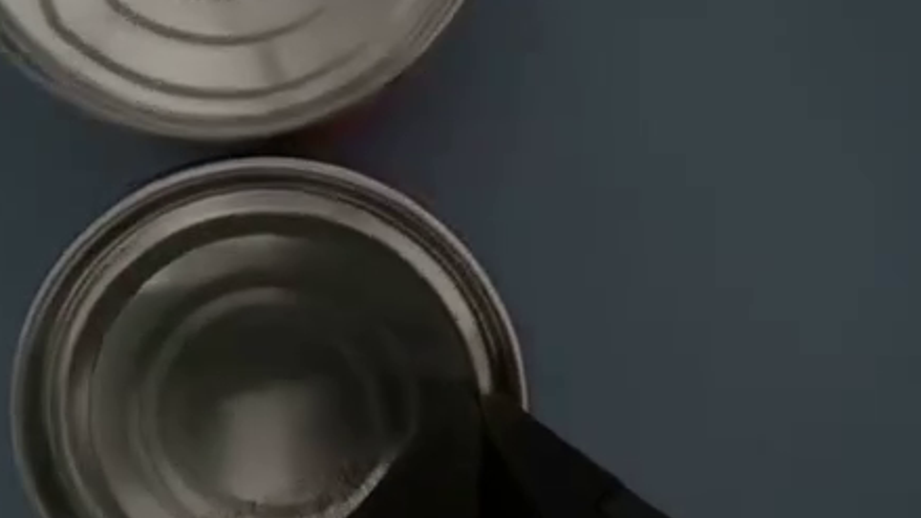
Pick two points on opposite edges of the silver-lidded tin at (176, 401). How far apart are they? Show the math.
Actual size ≈ 7.7 cm
Edges: (33, 500), (437, 222)
Apparent size = √((437 - 33)² + (500 - 222)²) = 490 px
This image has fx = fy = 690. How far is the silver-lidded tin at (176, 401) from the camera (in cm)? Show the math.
Depth = focal length · actual size / apparent size = 690 · 7.7 / 490 = 10.8 cm
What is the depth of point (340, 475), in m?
0.119
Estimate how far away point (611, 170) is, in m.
0.136
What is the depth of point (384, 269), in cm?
11.1
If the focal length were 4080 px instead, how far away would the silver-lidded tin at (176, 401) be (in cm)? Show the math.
Depth = focal length · actual size / apparent size = 4080 · 7.7 / 490 = 64.1 cm
